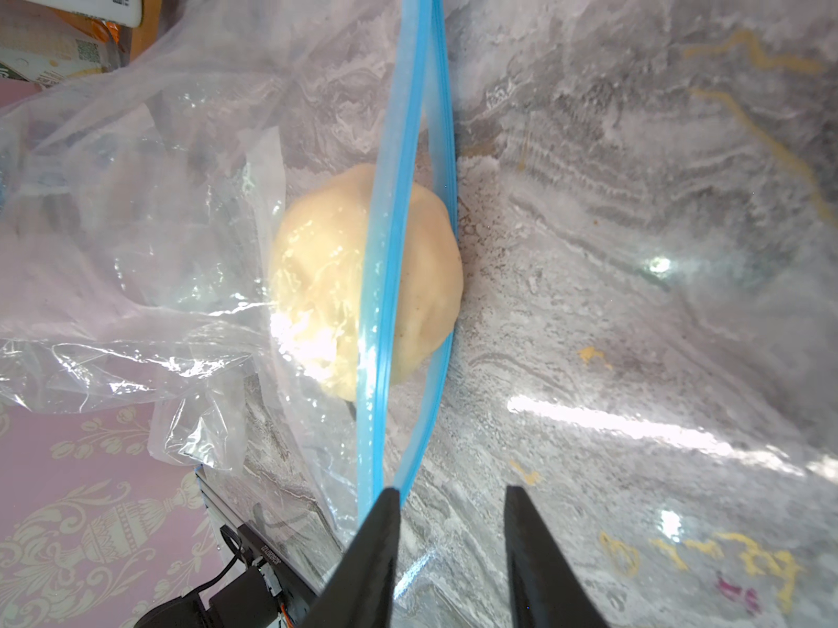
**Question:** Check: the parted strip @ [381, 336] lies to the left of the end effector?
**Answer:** yes

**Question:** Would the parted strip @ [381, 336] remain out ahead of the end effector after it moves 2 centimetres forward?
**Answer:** yes

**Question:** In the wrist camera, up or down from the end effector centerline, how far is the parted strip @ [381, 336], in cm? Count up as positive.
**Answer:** 3.1

